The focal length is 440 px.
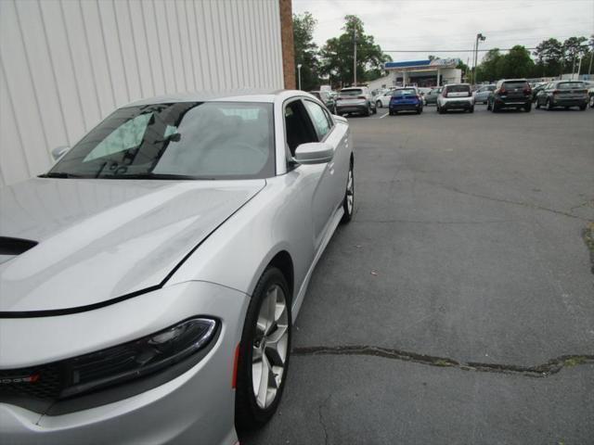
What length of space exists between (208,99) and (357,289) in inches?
76.3

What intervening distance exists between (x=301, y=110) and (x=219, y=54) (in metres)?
4.93

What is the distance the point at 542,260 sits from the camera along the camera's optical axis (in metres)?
4.10

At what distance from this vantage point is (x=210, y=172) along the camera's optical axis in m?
2.71

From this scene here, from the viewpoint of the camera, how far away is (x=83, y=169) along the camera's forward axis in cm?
293

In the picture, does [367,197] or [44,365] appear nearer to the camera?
[44,365]

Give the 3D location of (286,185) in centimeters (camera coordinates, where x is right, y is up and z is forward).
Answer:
(-6, 22, 263)

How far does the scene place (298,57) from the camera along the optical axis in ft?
245

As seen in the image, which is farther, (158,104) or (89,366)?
(158,104)

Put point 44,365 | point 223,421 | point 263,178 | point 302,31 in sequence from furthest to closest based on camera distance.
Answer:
point 302,31 > point 263,178 > point 223,421 > point 44,365

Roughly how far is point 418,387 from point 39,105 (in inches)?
194

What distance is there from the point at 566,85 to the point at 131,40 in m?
24.0

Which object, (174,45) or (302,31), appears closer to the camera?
(174,45)

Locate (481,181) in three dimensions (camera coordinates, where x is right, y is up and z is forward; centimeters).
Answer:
(314, 71, 746)

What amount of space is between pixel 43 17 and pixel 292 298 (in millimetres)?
4508

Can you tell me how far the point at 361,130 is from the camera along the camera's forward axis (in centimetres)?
1764

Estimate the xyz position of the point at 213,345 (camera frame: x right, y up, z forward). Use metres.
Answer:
(-0.30, -0.44, 1.55)

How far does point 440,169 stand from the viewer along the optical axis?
344 inches

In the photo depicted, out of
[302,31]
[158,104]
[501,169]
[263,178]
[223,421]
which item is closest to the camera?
[223,421]

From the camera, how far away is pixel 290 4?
11.5 meters

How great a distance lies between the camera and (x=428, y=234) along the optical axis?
4.95 meters

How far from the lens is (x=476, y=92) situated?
1393 inches

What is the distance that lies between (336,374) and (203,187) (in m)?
1.34
